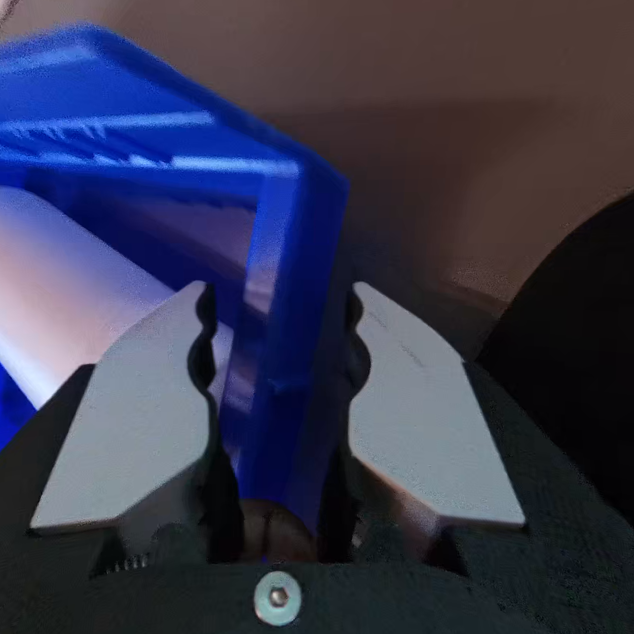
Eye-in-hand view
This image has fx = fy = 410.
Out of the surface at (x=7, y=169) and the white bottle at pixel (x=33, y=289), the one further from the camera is the surface at (x=7, y=169).
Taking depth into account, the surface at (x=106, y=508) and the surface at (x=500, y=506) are 6.1cm apart.
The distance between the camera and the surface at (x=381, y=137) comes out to 15.0cm.
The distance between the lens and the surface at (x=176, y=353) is 9.3cm.
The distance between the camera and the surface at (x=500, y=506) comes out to 6.6cm.
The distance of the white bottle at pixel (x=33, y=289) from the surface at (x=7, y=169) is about 16.9cm.
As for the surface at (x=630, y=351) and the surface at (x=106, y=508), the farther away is the surface at (x=630, y=351).
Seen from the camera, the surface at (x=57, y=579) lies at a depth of 5.2cm.
